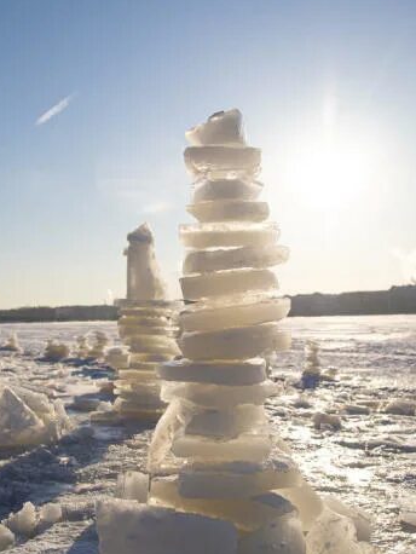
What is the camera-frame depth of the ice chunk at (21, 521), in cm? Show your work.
Opposite edges: (10, 530), (36, 506)
True size across the view ≈ 20.1 cm
Size in pixels = √((36 − 10)² + (530 − 506)²) = 35 px
Focal length ≈ 550 px
Distance = focal length × true size ÷ size in pixels = 550 × 20.1 ÷ 35 = 315.9 cm
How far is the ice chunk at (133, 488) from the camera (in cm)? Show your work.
Opposite edges: (116, 489), (149, 489)
True size across the view ≈ 15.4 cm
Size in pixels = 149 − 116 = 33 px
Distance = focal length × true size ÷ size in pixels = 550 × 15.4 ÷ 33 = 256.7 cm
